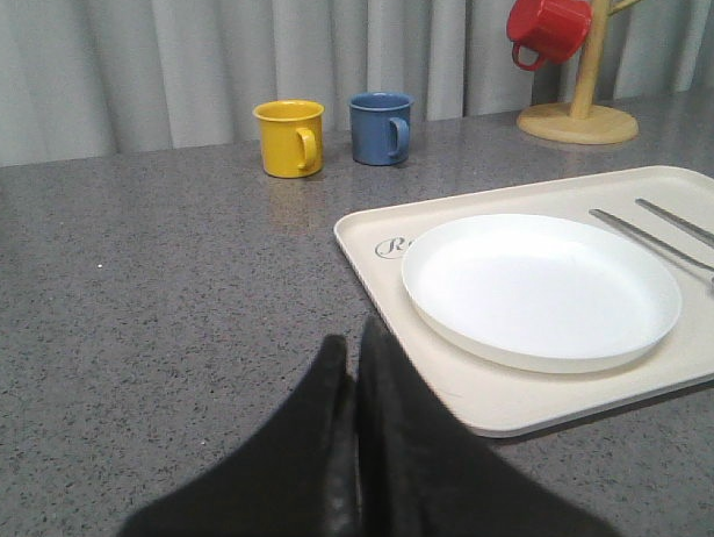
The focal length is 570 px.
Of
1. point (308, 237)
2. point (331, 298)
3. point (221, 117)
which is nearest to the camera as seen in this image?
point (331, 298)

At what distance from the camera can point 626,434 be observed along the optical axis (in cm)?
29.9

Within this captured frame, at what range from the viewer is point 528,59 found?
2.452ft

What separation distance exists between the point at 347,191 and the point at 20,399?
348 millimetres

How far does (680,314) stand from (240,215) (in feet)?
1.226

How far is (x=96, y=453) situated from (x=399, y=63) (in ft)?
1.989

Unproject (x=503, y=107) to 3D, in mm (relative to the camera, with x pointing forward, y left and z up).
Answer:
(825, -214, 236)

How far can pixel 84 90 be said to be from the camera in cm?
65.7

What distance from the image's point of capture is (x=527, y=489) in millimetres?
67

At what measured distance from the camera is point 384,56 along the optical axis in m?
0.730

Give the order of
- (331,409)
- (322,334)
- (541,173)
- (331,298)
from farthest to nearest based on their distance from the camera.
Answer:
(541,173) → (331,298) → (322,334) → (331,409)

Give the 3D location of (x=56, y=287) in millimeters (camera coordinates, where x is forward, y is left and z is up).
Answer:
(439, 228, -14)

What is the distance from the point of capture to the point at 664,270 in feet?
1.286

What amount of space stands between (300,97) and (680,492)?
0.611 metres

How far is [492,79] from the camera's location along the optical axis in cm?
80.1

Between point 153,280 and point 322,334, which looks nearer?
point 322,334

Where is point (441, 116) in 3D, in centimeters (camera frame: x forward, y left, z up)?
(80.1, -12.0, 21.5)

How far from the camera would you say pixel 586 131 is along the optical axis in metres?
0.702

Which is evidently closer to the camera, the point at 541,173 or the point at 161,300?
the point at 161,300

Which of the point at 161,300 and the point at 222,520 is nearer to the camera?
the point at 222,520

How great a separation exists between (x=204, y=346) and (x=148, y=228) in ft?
0.653

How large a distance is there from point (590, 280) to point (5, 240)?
49.2 centimetres

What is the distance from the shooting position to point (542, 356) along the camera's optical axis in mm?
324
